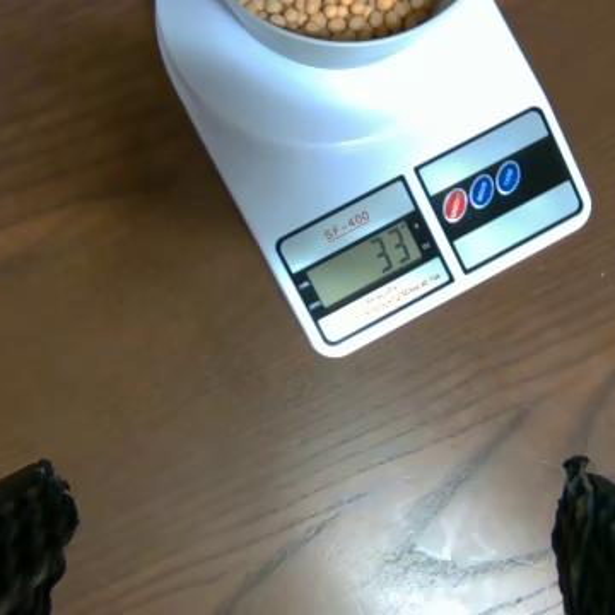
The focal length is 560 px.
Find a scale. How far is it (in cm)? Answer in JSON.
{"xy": [503, 103], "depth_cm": 25.8}
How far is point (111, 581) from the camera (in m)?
0.26
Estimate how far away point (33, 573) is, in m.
0.09
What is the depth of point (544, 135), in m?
0.26
